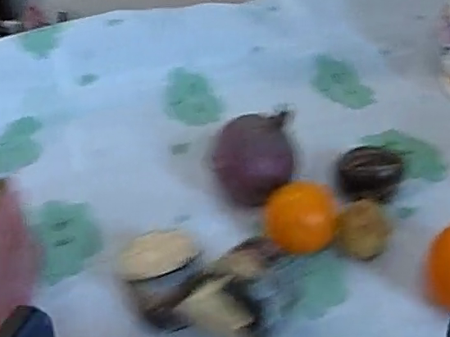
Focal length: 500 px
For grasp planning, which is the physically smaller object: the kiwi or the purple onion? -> kiwi
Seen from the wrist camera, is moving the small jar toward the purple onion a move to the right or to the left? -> right
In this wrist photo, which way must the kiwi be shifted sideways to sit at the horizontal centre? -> left
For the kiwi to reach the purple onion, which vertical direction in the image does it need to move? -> up
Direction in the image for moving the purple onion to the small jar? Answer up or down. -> down
